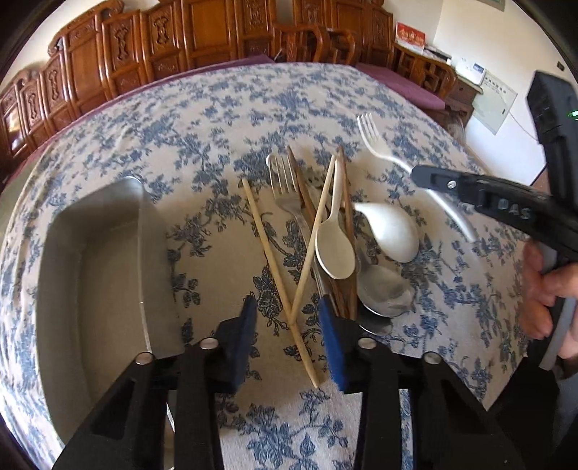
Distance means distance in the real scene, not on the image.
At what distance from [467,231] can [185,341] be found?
0.228 m

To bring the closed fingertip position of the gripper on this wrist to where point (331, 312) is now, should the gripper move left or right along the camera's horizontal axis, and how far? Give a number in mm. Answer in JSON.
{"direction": "right", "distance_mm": 21}

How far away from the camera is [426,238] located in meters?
0.197

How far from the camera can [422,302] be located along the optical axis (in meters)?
0.163

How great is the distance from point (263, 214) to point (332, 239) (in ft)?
0.227

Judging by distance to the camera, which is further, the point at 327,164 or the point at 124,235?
the point at 327,164

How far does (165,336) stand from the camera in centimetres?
11.0

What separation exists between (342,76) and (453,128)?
1339mm

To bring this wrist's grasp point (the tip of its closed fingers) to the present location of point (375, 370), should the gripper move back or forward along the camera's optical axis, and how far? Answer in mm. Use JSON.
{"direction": "back", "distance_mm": 70}

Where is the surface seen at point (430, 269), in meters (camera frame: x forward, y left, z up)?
(0.179, -0.135, -0.022)

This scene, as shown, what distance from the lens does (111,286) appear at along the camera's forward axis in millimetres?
149

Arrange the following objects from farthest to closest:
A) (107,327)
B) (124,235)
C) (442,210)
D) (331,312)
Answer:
(442,210) → (124,235) → (107,327) → (331,312)

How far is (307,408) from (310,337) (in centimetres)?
5.2

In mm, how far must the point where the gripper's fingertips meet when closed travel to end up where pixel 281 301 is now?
27

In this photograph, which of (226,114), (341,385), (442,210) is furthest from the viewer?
(226,114)

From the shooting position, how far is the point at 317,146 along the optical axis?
256mm

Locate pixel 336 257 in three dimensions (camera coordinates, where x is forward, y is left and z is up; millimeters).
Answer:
(149, -32, -8)

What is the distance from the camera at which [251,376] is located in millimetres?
130

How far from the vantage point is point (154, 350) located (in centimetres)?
8.8

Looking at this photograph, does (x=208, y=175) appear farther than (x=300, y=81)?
No

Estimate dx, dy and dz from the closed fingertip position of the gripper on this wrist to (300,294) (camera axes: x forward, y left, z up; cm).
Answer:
(2.9, -0.9, -0.1)

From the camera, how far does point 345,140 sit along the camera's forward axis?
26.9 cm

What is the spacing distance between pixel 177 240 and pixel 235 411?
14.5 cm

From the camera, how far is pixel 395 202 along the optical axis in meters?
0.218

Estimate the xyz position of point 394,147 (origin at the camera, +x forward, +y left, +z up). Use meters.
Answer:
(0.274, -0.154, 0.143)

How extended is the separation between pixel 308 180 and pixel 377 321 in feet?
0.490
